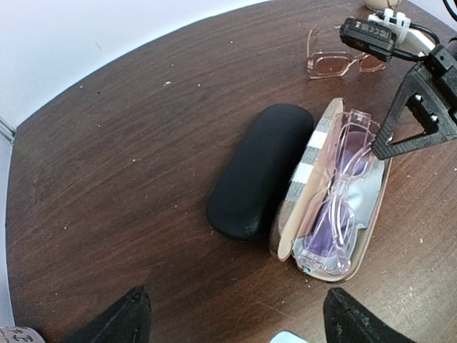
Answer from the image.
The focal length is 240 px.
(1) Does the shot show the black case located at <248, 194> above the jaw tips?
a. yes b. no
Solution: a. yes
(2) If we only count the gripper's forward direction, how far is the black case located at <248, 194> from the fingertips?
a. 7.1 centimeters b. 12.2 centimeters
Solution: b. 12.2 centimeters
